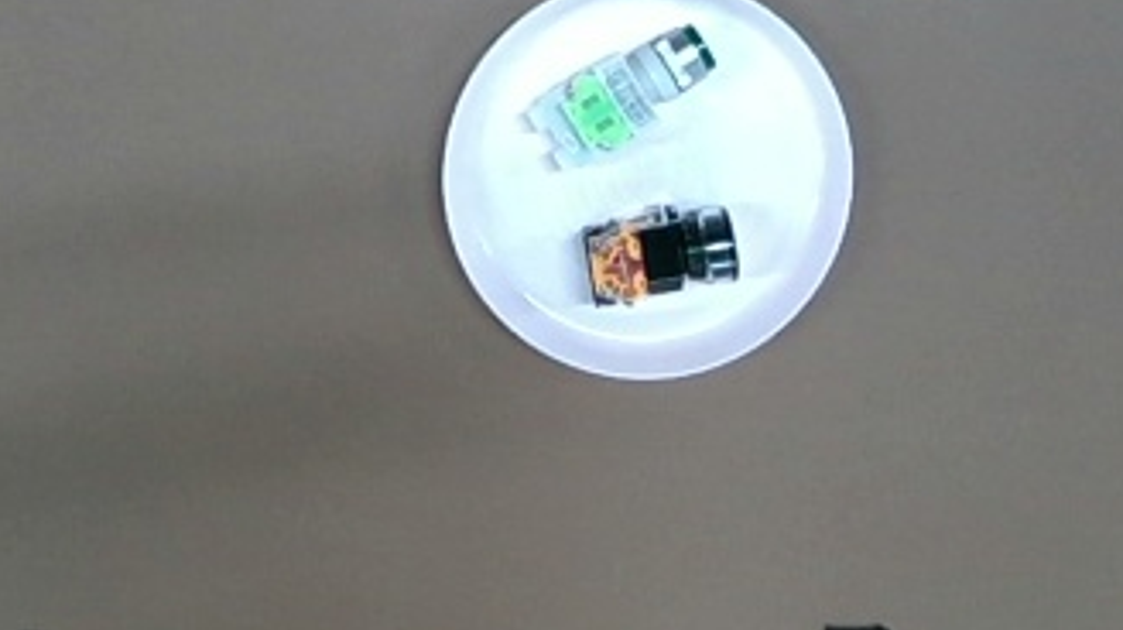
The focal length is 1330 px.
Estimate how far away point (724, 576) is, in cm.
63.9
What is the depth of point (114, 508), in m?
0.63
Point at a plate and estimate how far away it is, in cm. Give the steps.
Pixel: (758, 142)
Endpoints: (443, 176), (850, 176)
Span in the image = 850 − 443 = 407 px
Physical span ≈ 18.5 cm
Depth = focal length × physical span / span in the image = 1330 × 18.5 / 407 = 60.5 cm
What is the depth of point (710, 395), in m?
0.63
